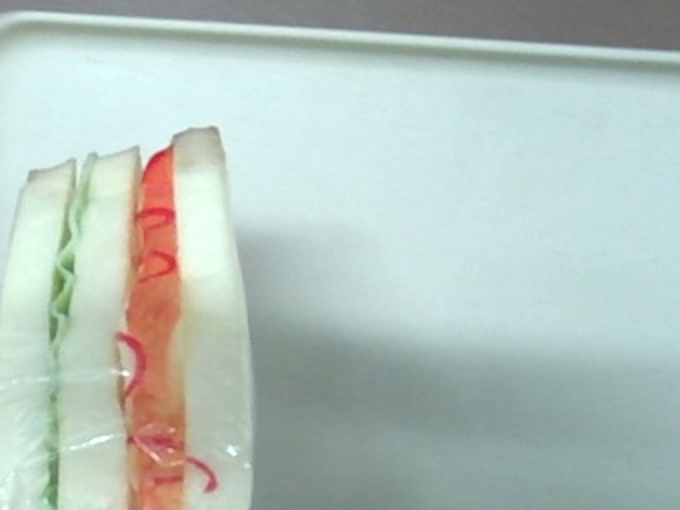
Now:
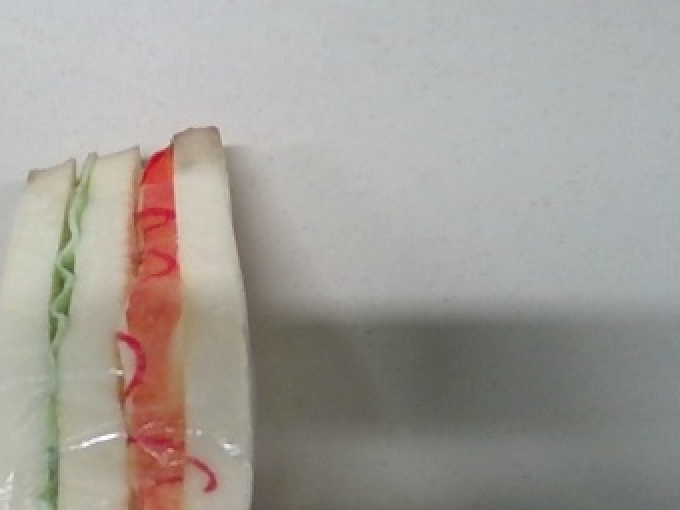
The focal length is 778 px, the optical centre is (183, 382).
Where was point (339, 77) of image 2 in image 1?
[537, 270]
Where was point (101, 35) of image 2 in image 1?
[379, 221]
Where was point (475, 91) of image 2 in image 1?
[627, 291]
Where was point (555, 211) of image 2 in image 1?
[668, 374]
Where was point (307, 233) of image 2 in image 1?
[497, 367]
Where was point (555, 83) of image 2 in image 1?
out of view
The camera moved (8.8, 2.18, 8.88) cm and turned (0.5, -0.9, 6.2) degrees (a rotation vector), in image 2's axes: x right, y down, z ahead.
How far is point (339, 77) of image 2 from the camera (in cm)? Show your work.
Match in image 1: (537, 270)
Lens distortion: small
With the camera's turn undone = (537, 270) rotated by (-0.5, 0.9, -6.2) degrees = (537, 238)
Parallax in x = 537 - 339 = 198 px
Pixels from centre = 537 - 183 = 354 px
Depth = (focal length * move right - pixels from centre * move ahead) / parallax = (778 * 8.8 - 354 * 8.88) / 198 = (6846.4 - 3143.52) / 198 = 3702.88 / 198 = 18.7 cm
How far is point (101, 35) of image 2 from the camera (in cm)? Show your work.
Match in image 1: (379, 221)
Lens distortion: small
With the camera's turn undone = (379, 221) rotated by (-0.5, 0.9, -6.2) degrees = (373, 207)
Parallax in x = 373 - 101 = 272 px
Pixels from centre = 373 - 183 = 190 px
Depth = (focal length * move right - pixels from centre * move ahead) / parallax = (778 * 8.8 - 190 * 8.88) / 272 = (6846.4 - 1687.2) / 272 = 5159.2 / 272 = 19.0 cm
